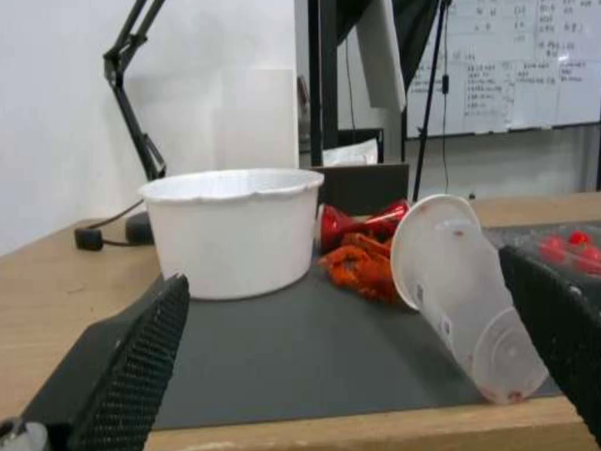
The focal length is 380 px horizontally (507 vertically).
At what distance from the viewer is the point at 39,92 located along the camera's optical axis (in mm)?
817

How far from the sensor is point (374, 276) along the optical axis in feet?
1.248

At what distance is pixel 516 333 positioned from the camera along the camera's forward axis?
0.218 metres

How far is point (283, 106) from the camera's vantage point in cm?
78.9

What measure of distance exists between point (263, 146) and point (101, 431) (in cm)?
74.9

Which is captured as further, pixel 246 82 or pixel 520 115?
pixel 520 115

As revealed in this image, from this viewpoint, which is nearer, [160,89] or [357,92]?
[160,89]

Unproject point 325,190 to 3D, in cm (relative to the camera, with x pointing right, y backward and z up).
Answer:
(5.0, -74.0, 5.2)

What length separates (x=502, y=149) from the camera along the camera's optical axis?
282.8 centimetres

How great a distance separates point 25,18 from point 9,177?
258 mm

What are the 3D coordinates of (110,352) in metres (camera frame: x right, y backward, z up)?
(-0.041, -0.081, -0.021)

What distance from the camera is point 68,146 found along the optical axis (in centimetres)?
83.5

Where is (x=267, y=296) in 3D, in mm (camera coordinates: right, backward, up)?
(-35, -410, -58)

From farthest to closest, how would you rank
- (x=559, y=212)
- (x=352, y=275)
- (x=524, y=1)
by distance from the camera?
(x=524, y=1), (x=559, y=212), (x=352, y=275)

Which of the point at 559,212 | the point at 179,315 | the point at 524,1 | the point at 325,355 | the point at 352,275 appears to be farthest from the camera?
the point at 524,1

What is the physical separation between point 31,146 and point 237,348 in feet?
2.538

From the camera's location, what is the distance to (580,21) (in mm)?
2496

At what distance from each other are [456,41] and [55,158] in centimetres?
246.1

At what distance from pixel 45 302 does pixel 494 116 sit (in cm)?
280.4

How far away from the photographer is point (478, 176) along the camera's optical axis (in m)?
2.863

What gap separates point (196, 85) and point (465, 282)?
70.3 centimetres

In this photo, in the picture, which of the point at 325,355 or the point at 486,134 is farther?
the point at 486,134

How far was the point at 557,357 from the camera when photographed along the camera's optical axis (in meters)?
0.090
